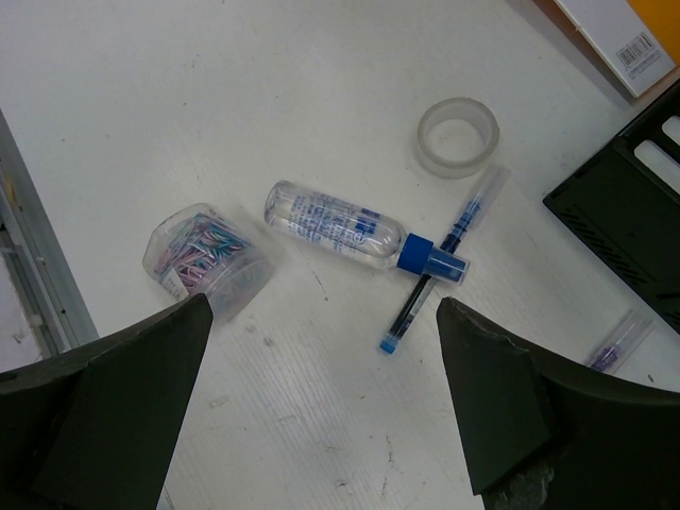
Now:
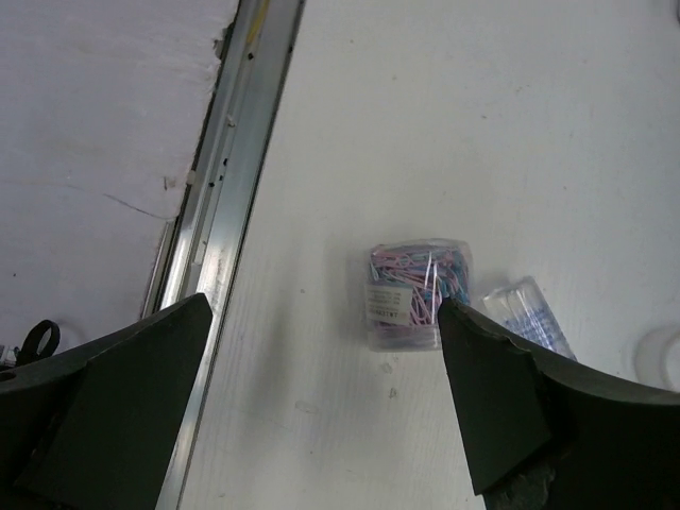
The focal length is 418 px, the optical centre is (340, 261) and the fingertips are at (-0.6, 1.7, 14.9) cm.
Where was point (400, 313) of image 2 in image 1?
[180, 290]
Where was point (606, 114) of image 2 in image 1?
[265, 20]
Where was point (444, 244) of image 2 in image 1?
[183, 219]
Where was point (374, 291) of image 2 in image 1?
[166, 288]
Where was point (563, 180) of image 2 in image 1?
[271, 92]
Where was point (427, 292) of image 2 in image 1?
[199, 258]
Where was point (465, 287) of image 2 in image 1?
[226, 232]
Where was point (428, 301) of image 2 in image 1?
[203, 263]
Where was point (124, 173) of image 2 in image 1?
out of view
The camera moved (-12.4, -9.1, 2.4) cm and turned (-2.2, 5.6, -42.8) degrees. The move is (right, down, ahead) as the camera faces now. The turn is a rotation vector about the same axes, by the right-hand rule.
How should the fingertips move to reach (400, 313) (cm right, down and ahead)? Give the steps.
Same point in image 1: (180, 290)
Lens distortion: small
Corrected for the turn = (180, 290) rotated by (2.2, -5.6, 42.8) degrees = (164, 140)
Disparity in x = 164 − 400 = -236 px
Pixels from centre = 164 − 340 = -176 px
Depth = (focal length × move right − pixels from centre × move ahead) ÷ disparity = (418 × (-12.4) − (-176) × 2.4) ÷ (-236) = (-5183.2 − (-422.4)) ÷ (-236) = -4760.8 ÷ (-236) = 20.2 cm
Right of the camera = (x − centre x) × depth ÷ focal length = (400 − 340) × 20.2 ÷ 418 = 2.9 cm
Down from the camera = (y − centre y) × depth ÷ focal length = (313 − 261) × 20.2 ÷ 418 = 2.5 cm
Offset = (right, down, depth) − fingertips = (2.9, 2.5, 20.2) − (-0.6, 1.7, 14.9) = (3.5, 0.8, 5.3) cm
Between the fingers? no
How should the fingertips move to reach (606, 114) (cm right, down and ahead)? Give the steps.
Same point in image 1: (265, 20)
Lens distortion: small
Corrected for the turn = (265, 20) rotated by (2.2, -5.6, 42.8) degrees = (420, -2)
Disparity in x = 420 − 606 = -186 px
Pixels from centre = 420 − 340 = 80 px
Depth = (focal length × move right − pixels from centre × move ahead) ÷ disparity = (418 × (-12.4) − 80 × 2.4) ÷ (-186) = (-5183.2 − 192) ÷ (-186) = -5375.2 ÷ (-186) = 28.9 cm
Right of the camera ≈ 18.7 cm
Down from the camera ≈ -10.3 cm
Offset = (right, down, depth) − fingertips = (18.7, -10.3, 28.9) − (-0.6, 1.7, 14.9) = (19.3, -12.0, 14.0) cm
Between the fingers? no
